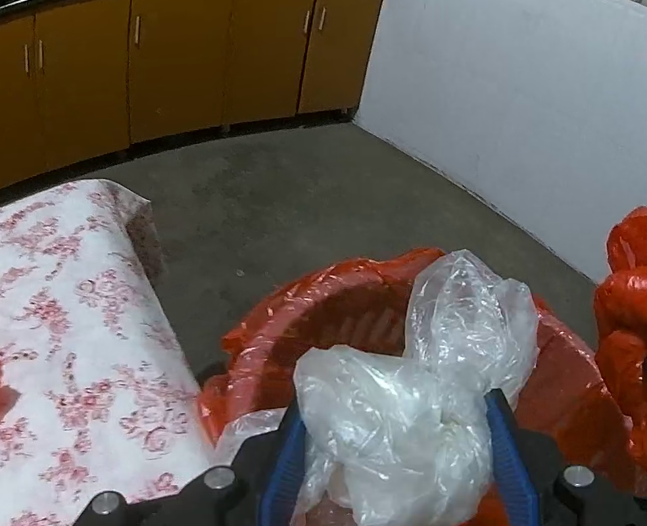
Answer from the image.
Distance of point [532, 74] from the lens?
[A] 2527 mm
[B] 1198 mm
B
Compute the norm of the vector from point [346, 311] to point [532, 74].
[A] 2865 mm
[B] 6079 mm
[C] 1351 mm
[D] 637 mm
C
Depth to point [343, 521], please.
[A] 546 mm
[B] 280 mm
B
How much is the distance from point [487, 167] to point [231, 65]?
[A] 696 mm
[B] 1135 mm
B
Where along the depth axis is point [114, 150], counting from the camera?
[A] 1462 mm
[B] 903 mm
A
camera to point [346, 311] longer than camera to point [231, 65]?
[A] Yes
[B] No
B
